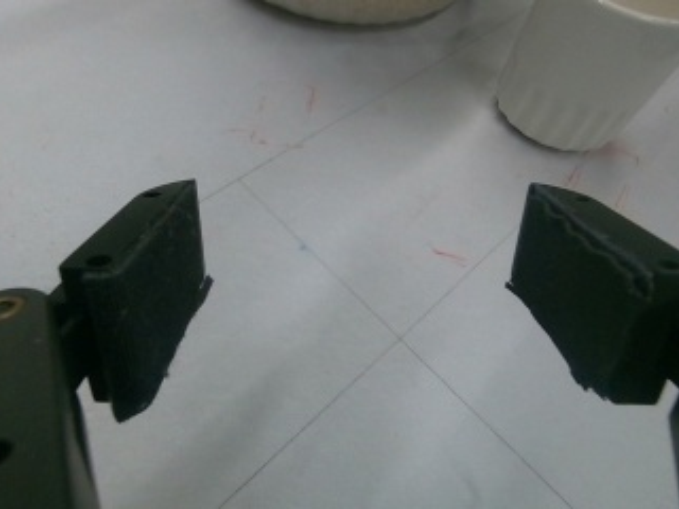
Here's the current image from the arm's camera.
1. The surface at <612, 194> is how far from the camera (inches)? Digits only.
8.3
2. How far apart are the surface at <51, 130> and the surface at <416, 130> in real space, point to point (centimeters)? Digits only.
16.3
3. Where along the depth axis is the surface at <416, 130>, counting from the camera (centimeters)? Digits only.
22.0
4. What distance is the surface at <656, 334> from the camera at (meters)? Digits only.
0.076
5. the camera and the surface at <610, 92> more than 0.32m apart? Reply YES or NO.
NO
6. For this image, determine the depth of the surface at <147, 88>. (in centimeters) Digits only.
21.4
